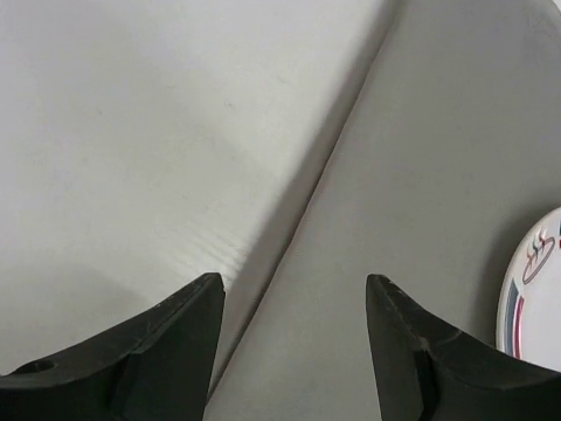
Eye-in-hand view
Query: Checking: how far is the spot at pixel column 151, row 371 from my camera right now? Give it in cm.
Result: Estimated at 8.5 centimetres.
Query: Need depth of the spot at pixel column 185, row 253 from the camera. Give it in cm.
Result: 21.5 centimetres.
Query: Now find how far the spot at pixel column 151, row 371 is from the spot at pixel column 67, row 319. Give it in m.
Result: That's roughly 0.127 metres.
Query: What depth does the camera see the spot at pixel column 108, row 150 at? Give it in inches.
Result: Approximately 8.4 inches.
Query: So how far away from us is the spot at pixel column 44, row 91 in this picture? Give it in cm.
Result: Roughly 20.9 centimetres from the viewpoint.
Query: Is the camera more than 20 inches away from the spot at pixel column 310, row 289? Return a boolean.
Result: false
